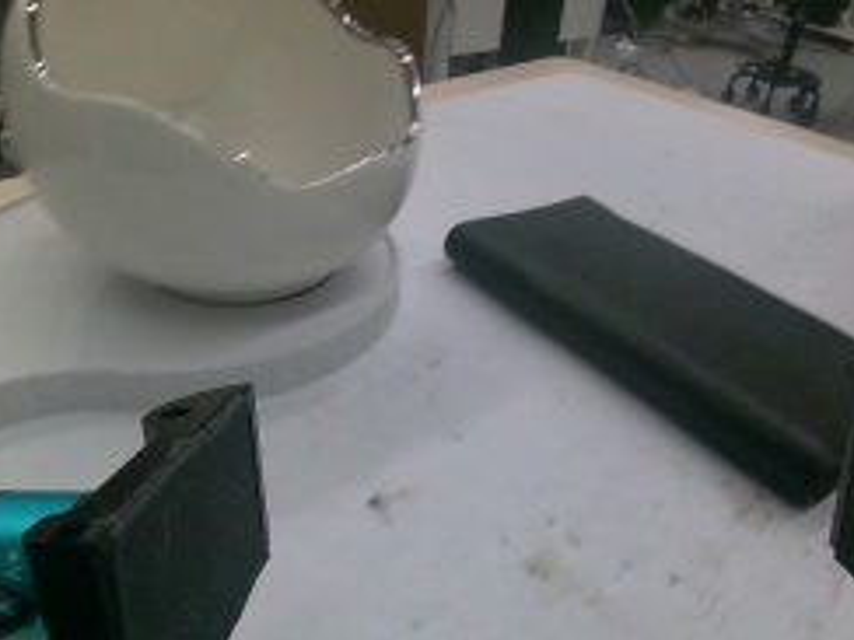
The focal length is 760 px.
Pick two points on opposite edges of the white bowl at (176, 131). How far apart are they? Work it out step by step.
True span ≈ 12.5 cm
Edges: (12, 150), (414, 150)
Span in the image = 414 − 12 = 402 px
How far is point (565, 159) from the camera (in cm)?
48.0
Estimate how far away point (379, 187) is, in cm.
25.4
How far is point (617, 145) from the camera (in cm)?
51.2
